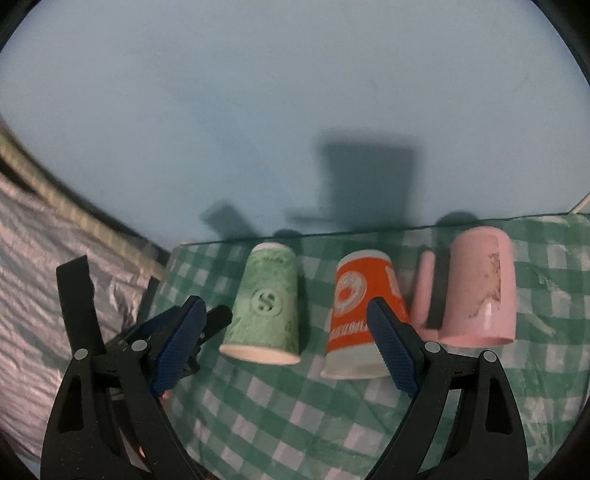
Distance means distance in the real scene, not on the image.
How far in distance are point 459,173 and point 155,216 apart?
0.51 m

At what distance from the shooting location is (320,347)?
0.764 ft

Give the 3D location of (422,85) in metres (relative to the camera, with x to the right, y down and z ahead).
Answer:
(0.095, -0.108, 0.111)

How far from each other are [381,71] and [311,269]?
0.24m

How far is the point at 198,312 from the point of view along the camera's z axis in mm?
100

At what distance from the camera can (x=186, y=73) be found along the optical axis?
14.1 cm

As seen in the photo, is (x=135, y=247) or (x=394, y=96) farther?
(x=135, y=247)

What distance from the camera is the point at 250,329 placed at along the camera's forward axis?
198mm

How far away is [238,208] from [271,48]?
22.8 cm

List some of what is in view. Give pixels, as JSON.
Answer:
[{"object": "pink mug", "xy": [479, 288]}, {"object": "crinkled silver sheet", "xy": [33, 295]}, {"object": "orange paper cup", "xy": [361, 307]}]

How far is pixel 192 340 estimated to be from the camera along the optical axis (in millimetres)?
90

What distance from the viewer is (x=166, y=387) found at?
61mm

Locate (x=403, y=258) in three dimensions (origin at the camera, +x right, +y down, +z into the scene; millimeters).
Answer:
(134, 21, 234)

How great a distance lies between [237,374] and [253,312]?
0.13 m

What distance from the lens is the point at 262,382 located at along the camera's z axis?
0.24 m

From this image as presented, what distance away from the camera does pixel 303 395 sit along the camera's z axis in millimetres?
210

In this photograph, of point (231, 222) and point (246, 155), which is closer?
point (246, 155)

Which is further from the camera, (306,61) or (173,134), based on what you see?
(173,134)
